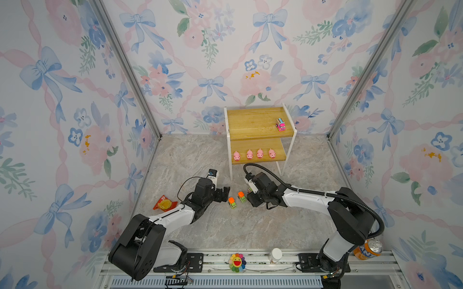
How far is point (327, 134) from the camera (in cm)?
125.4
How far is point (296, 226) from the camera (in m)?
0.856
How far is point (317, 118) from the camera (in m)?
1.150
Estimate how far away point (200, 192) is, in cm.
68.8
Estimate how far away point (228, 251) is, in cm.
79.5
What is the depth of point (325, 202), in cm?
50.5
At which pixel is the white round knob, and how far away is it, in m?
(276, 254), 0.708 m
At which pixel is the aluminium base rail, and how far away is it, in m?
(350, 271), 0.732 m
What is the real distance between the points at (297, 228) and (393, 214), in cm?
40.3
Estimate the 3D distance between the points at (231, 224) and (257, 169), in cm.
35.0
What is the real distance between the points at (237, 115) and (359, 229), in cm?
61.8
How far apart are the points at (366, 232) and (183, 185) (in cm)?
62.1
